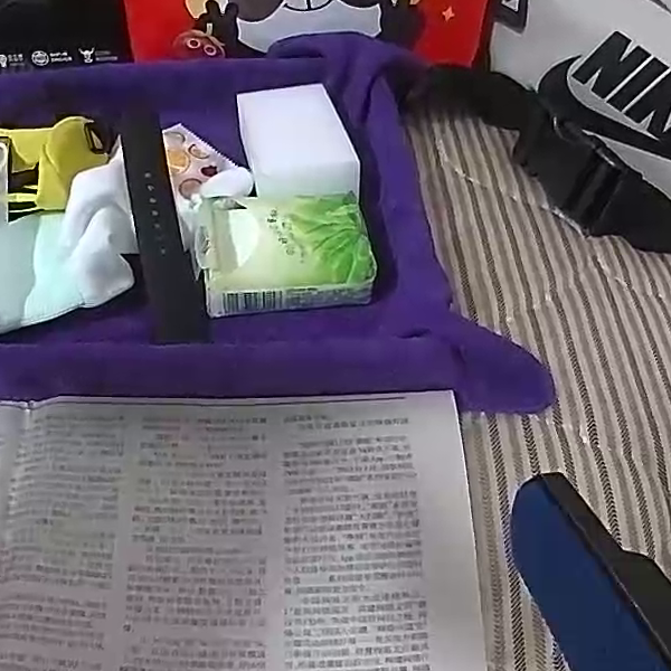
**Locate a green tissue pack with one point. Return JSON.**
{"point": [293, 254]}

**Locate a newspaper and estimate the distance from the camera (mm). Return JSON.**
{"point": [198, 641], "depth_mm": 219}

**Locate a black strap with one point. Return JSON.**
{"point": [161, 226]}

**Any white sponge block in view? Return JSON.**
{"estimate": true}

